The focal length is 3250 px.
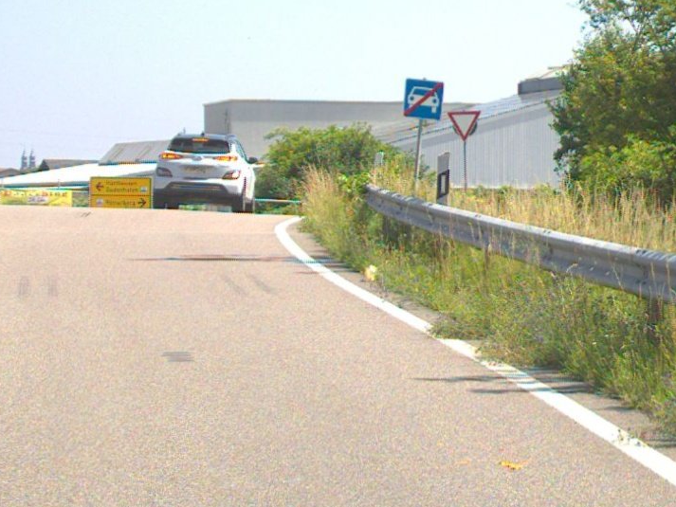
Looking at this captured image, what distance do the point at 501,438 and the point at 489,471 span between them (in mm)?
1441

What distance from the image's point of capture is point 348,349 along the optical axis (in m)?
22.2

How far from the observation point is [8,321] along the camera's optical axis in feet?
82.9

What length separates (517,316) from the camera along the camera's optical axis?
23528 millimetres

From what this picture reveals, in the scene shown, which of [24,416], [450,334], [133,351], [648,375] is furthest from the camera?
[450,334]

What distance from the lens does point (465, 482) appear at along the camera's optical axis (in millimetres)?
14272

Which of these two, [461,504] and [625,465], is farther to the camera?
[625,465]

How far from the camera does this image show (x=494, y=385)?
63.3 feet

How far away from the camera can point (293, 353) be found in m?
22.0

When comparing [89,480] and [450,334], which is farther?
[450,334]

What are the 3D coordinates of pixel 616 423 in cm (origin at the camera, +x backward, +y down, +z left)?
(-1691, 88, -145)

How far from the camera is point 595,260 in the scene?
23795mm

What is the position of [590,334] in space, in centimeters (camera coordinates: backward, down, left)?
(-2070, 51, -161)

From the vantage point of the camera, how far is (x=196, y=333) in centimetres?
2423

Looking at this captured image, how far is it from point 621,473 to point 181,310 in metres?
12.3

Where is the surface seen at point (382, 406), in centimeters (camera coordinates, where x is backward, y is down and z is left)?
(-1805, 84, -25)

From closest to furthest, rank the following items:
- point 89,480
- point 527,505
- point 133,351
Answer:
1. point 527,505
2. point 89,480
3. point 133,351

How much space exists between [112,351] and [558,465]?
7.65 metres

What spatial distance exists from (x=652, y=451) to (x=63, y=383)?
526 centimetres

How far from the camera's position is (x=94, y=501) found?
13513 mm

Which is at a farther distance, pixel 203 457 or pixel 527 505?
pixel 203 457

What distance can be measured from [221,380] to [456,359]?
7.25ft

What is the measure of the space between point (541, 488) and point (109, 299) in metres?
14.3
